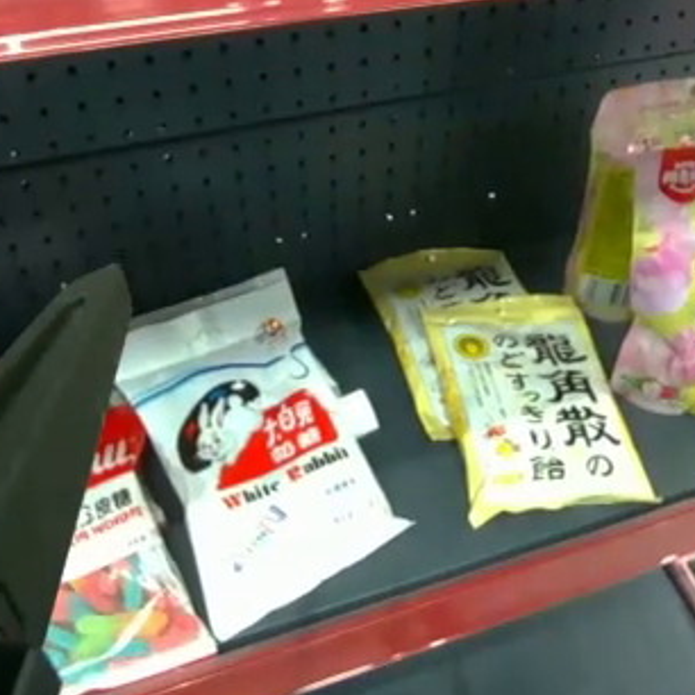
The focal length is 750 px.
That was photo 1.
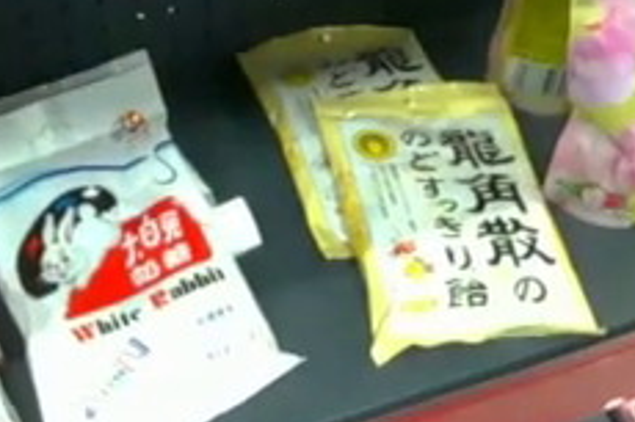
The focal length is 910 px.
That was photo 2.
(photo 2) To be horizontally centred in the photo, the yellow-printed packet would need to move left.
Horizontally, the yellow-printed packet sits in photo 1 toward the right.
